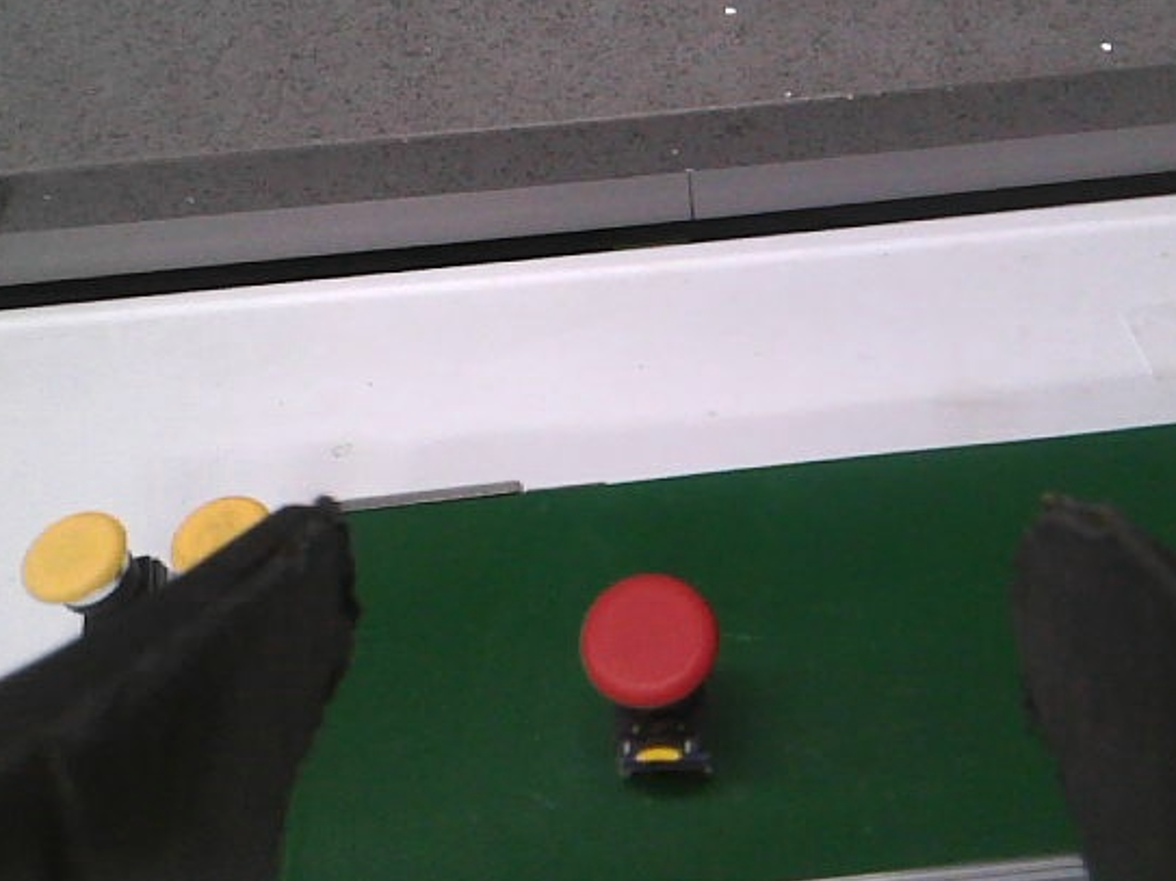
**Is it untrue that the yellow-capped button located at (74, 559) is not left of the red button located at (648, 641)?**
yes

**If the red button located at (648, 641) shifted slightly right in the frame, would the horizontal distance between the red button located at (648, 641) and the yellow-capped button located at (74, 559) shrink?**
no

